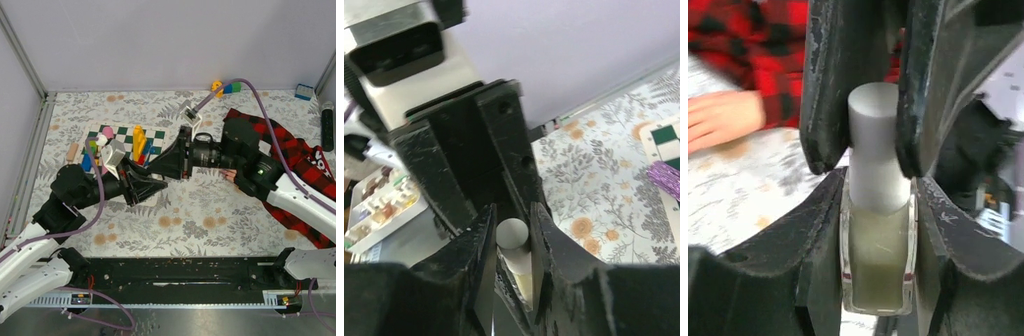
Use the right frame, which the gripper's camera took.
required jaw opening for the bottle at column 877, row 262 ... 0.8 inches
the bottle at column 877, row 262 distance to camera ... 4.3 inches
